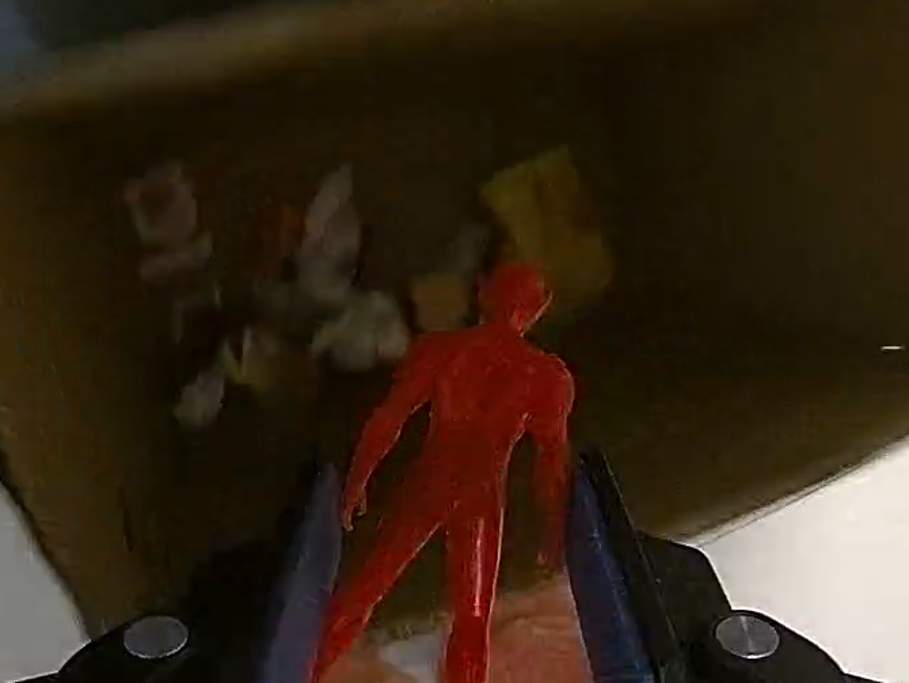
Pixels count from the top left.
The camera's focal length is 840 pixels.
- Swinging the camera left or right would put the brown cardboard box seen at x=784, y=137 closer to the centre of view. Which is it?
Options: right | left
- right
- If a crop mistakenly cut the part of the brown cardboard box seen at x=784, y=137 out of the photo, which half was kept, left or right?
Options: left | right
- left
